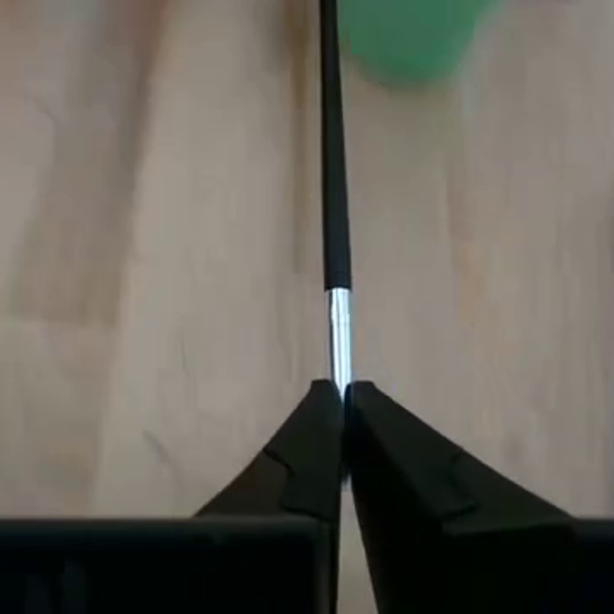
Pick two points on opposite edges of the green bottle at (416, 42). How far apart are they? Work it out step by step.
True size ≈ 4.3 cm
Edge pixels: (343, 42), (469, 42)
Apparent size = 469 - 343 = 126 px
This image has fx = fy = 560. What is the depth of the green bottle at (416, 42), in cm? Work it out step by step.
Distance = focal length · true size / apparent size = 560 · 4.3 / 126 = 19.1 cm
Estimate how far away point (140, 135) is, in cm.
16.4
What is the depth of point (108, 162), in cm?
15.9
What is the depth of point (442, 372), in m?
0.15
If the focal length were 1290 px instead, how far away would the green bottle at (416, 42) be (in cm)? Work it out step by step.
Distance = focal length · true size / apparent size = 1290 · 4.3 / 126 = 44.0 cm
